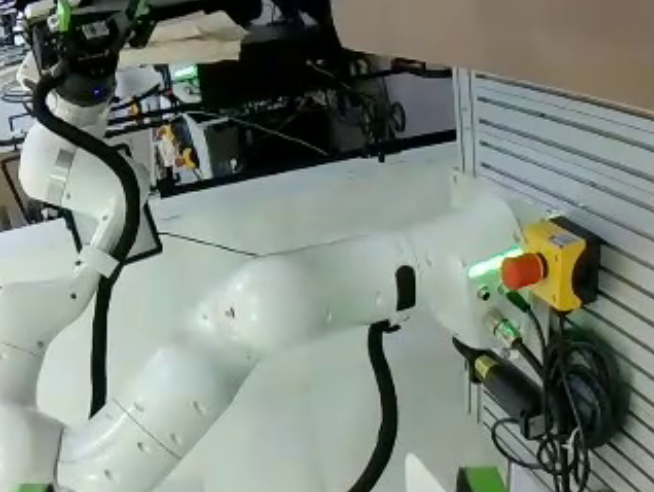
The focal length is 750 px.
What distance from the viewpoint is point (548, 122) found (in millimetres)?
823

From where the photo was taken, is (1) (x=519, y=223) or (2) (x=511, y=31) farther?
(1) (x=519, y=223)

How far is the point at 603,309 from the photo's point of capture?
0.799 meters

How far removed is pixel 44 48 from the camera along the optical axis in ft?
2.719

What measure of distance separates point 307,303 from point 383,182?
0.468 m

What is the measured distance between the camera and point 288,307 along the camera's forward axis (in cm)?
75.7

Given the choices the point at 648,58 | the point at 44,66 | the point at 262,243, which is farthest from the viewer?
the point at 262,243

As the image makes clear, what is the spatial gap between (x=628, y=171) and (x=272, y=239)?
0.572 meters

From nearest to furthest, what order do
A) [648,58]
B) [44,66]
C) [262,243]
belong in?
[648,58] → [44,66] → [262,243]

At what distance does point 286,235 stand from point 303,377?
48.9 cm

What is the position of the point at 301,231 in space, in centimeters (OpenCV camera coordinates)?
(-3.9, -2.2, 113.5)

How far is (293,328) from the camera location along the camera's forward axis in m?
0.768

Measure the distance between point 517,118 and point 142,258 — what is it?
22.21 inches

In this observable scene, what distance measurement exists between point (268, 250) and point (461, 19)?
0.538 metres

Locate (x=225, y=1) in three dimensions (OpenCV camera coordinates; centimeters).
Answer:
(-26.7, -67.0, 194.6)

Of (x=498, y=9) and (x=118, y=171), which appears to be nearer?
(x=498, y=9)

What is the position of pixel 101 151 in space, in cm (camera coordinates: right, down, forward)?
(-28.2, -12.1, 90.4)

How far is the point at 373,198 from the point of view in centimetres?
117.3

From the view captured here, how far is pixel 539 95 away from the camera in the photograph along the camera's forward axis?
0.823 metres

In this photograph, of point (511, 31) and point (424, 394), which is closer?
point (511, 31)

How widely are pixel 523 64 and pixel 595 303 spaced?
0.325 m

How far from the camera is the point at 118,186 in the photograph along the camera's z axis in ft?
3.025

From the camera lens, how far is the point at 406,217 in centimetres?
117.7
